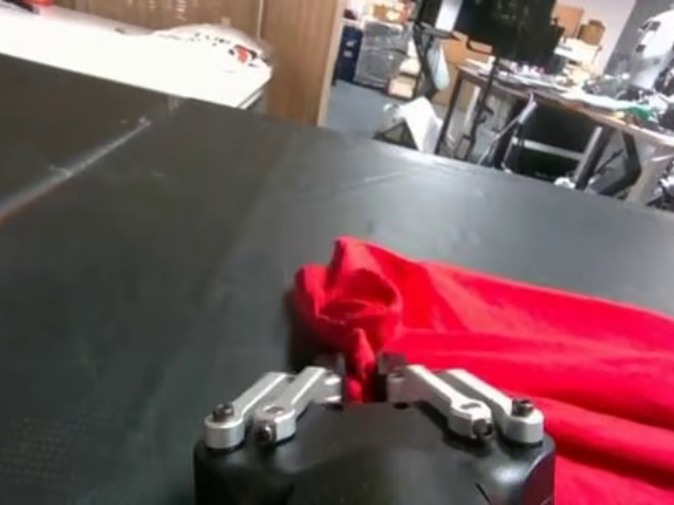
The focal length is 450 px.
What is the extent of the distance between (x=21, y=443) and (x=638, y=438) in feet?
0.908

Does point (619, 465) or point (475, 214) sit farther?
point (475, 214)

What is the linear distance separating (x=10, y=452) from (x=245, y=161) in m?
0.333

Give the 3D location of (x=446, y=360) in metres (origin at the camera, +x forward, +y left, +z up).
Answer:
(0.247, -0.060, -0.059)

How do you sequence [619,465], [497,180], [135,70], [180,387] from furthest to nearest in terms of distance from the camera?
[135,70] > [497,180] > [619,465] > [180,387]

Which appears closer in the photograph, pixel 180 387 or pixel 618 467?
pixel 180 387

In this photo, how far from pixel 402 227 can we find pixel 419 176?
0.497ft

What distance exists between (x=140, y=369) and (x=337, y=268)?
0.118 meters

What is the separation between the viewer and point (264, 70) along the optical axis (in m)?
0.971

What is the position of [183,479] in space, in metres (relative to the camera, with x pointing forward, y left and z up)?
(0.161, 0.055, -0.081)

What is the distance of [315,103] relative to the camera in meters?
1.031

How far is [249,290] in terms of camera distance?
26.7cm

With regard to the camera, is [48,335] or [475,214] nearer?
[48,335]

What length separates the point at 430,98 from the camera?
3.946 m

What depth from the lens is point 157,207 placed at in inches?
12.93

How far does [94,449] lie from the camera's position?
0.163m

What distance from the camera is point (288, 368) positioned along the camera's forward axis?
0.221 m

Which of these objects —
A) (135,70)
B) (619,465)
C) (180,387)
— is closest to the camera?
(180,387)

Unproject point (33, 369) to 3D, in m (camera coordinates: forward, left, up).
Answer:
(0.186, 0.125, -0.048)

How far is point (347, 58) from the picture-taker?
6.251 m

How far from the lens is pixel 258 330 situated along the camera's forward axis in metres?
0.239

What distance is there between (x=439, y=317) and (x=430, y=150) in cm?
324.2

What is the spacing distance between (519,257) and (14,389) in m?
0.363
